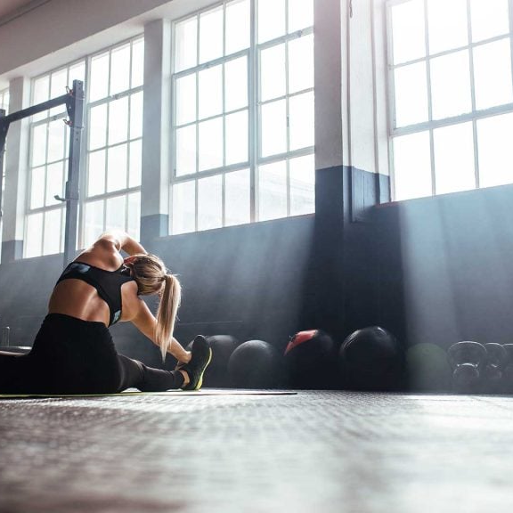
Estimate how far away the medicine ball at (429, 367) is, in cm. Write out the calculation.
Edge pixels: (429, 342), (429, 393)
True size ≈ 33.8 cm
Size in pixels = 393 - 342 = 51 px
Focal length ≈ 750 px
Depth = focal length × true size / size in pixels = 750 × 33.8 / 51 = 497.1 cm
